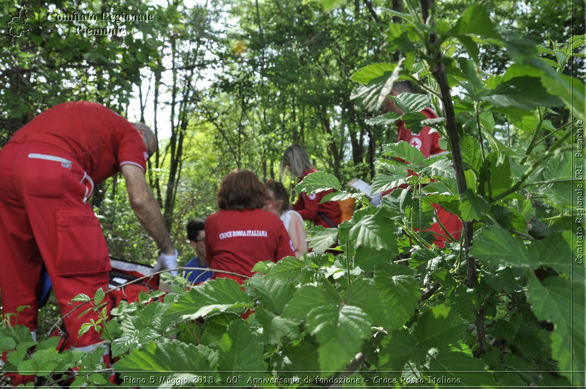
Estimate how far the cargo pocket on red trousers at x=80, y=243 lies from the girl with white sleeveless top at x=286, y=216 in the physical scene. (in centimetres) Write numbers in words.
one hundred fifty-eight centimetres
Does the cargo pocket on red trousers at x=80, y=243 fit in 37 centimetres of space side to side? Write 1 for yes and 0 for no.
1
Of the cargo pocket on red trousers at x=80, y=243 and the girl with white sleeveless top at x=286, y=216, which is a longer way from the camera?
the girl with white sleeveless top
